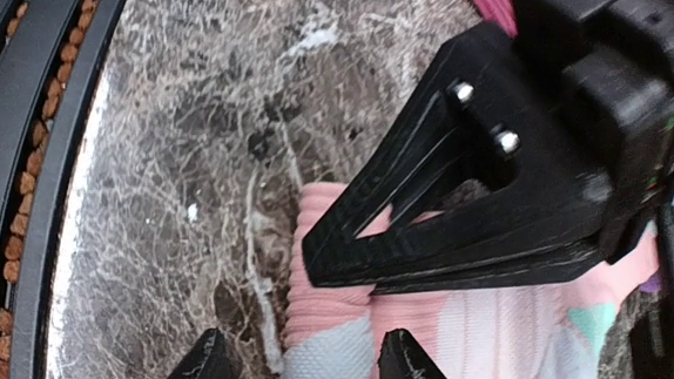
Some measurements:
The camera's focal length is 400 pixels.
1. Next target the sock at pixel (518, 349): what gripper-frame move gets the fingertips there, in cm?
Move the gripper 8.3 centimetres to the right, 4.2 centimetres down and 2.0 centimetres forward.
